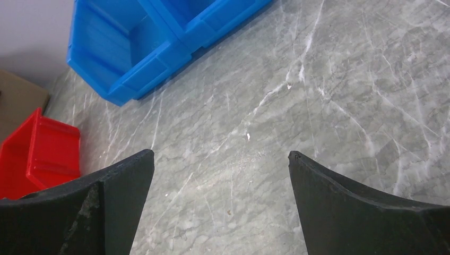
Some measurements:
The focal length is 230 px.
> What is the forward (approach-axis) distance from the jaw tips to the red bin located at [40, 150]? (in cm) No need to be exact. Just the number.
12
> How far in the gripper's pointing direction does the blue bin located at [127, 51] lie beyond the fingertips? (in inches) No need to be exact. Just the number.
13
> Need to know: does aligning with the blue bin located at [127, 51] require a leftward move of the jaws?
yep
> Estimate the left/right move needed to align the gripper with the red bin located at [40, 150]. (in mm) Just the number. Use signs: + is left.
+299
